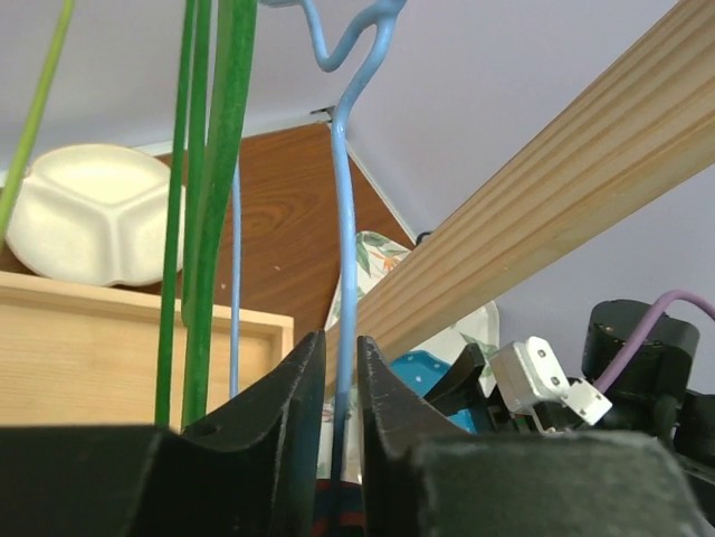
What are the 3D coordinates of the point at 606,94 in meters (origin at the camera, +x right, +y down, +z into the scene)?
(0.081, -0.060, 0.145)

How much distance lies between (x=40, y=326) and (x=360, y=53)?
655 mm

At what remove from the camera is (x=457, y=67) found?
2.246 ft

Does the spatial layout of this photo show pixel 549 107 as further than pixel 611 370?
Yes

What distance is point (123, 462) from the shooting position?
0.105 feet

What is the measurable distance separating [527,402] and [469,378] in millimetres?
85

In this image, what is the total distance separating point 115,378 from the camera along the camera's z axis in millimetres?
472

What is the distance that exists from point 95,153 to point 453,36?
1.773 feet

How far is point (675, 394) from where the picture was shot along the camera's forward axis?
0.30 metres

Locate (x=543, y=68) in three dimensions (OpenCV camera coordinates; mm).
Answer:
(247, -281, 597)

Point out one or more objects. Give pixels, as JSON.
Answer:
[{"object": "hanger", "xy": [346, 224]}]

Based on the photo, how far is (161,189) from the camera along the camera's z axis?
1.889 ft

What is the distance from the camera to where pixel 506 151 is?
26.68 inches

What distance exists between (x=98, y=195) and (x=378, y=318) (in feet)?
1.49

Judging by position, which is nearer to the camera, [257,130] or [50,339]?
[50,339]

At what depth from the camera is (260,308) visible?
597 millimetres

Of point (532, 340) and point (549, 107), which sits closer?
point (532, 340)

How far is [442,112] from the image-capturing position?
2.398 feet
